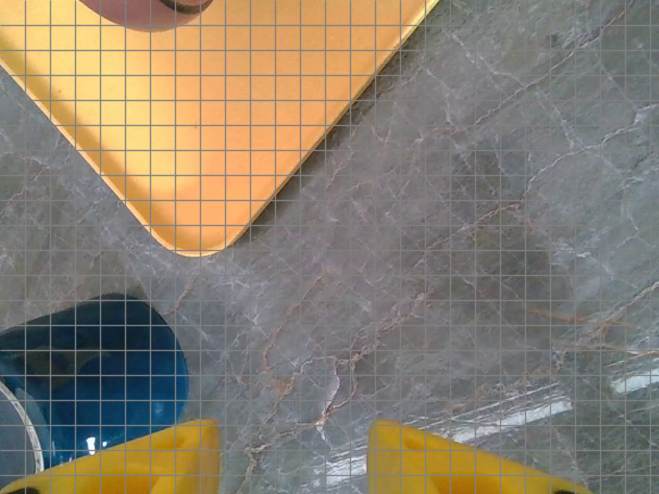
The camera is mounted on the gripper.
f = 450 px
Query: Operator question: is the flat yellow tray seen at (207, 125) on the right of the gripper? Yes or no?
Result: no
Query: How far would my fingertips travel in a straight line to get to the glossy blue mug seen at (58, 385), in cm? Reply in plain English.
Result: approx 14.0 centimetres
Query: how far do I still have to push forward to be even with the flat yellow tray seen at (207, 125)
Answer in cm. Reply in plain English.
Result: Estimated 15.7 centimetres.
